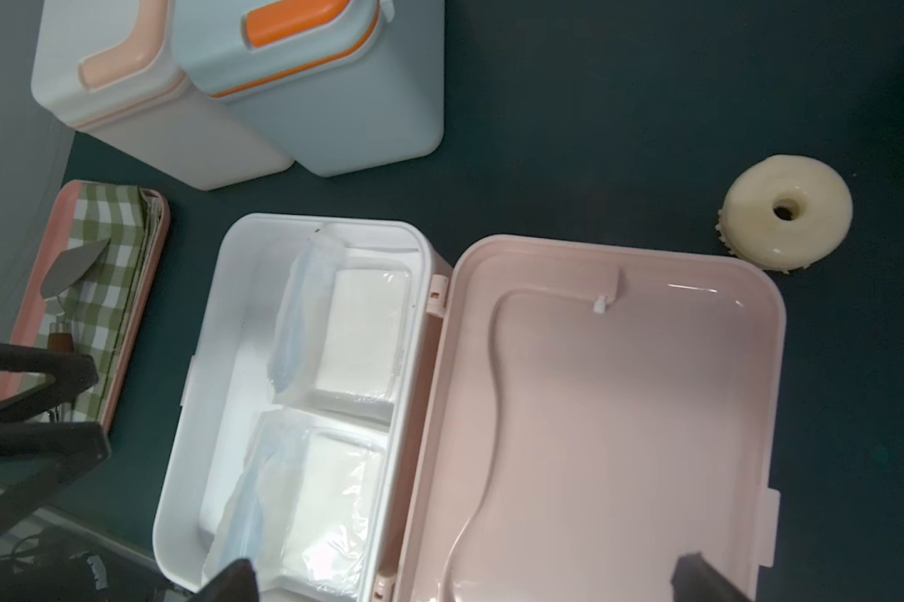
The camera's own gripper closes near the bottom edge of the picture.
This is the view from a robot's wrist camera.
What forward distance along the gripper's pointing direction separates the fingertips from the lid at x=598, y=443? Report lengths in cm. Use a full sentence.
Moving straight along its axis, the tool tip reaches the level of the lid at x=598, y=443 after 11.4 cm.
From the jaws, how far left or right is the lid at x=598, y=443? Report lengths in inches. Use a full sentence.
Lining my fingers up with the lid at x=598, y=443 takes a sideways move of 2.9 in right.
